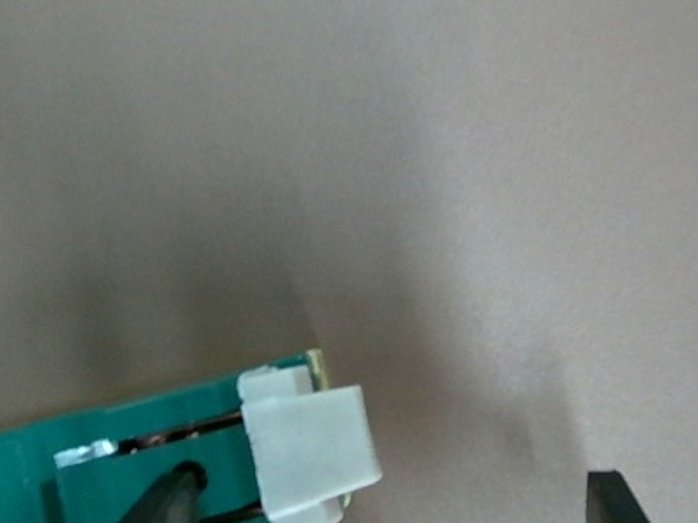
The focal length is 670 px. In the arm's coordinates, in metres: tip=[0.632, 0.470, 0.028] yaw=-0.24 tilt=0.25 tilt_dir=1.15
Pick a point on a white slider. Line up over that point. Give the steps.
White slider: pixel (308, 456)
Going straight down, the gripper lands at: (390, 469)
Error right in the picture ≈ -0.018 m
Error up in the picture ≈ 0.013 m
Picture right, in the arm's axes = (cos(yaw), sin(yaw)) = (cos(-0.24), sin(-0.24)) = (0.971, -0.238)
Picture up, in the arm's axes = (-sin(yaw), cos(yaw)) = (0.238, 0.971)
Move = error right * picture right + error up * picture up = -0.018 * (0.971, -0.238) + 0.013 * (0.238, 0.971) = (-0.014, 0.017) m
Target = tip + move = (0.632, 0.470) + (-0.014, 0.017) = (0.618, 0.487) m
Length of the move = sqrt((-0.014)^2 + 0.017^2) = 0.022 m
Lined up before moving (within 0.02 m)? 0.022 >= 0.02, so no
